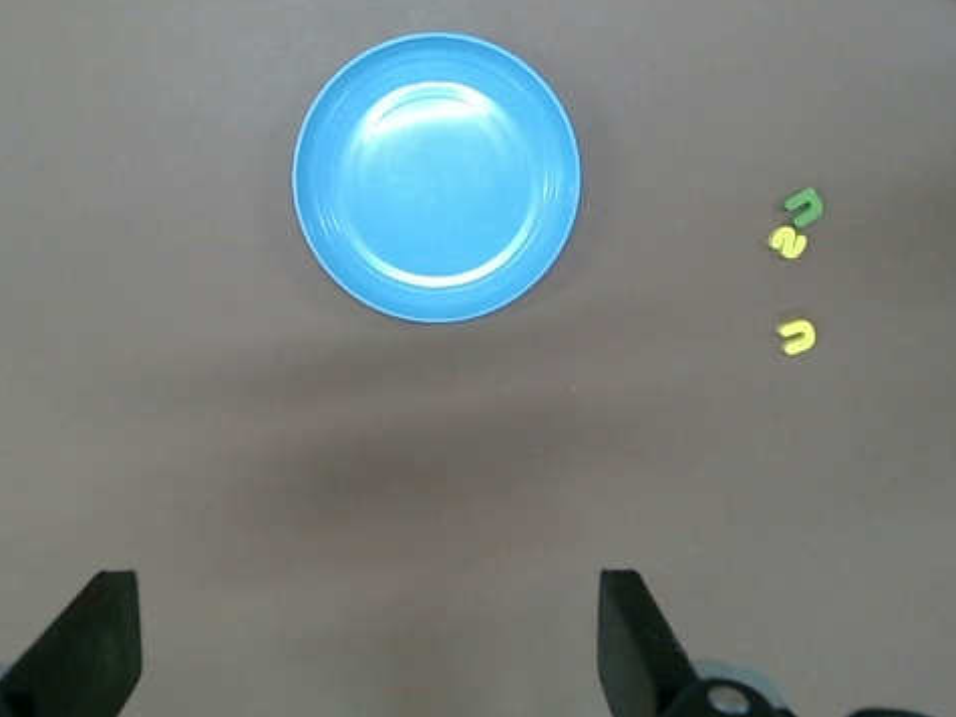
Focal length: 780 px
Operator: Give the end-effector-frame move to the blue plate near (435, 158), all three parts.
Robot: right: 20 millimeters, up: 123 millimeters, forward: 400 millimeters
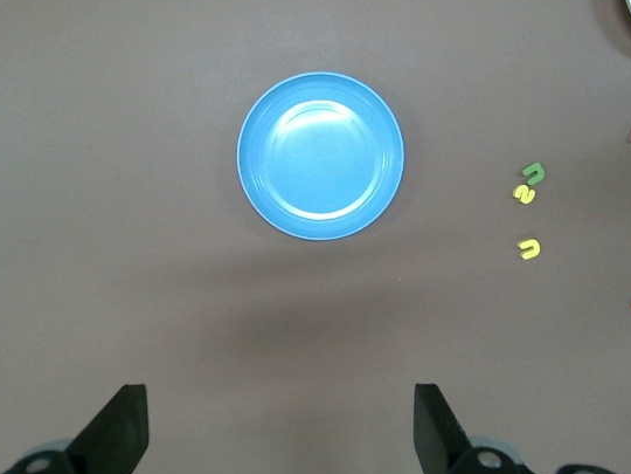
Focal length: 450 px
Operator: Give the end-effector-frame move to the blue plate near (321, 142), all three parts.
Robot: right: 23 millimeters, up: 126 millimeters, forward: 400 millimeters
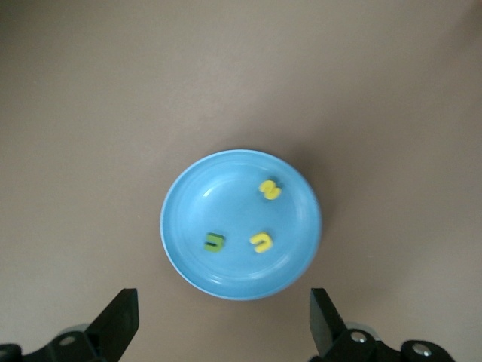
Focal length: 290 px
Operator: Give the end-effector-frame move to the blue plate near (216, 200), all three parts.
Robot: left: 24 millimeters, up: 23 millimeters, forward: 213 millimeters
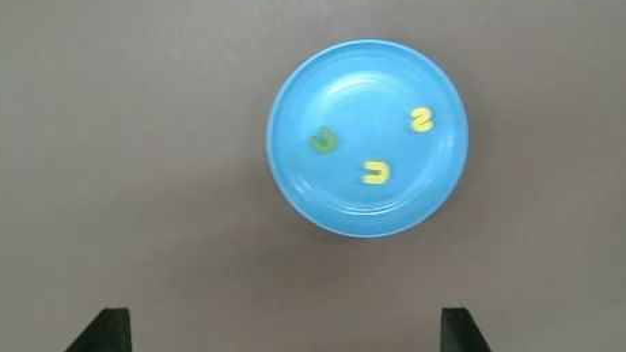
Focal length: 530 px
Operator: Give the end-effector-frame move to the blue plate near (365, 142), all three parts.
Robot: right: 56 millimeters, up: 7 millimeters, forward: 377 millimeters
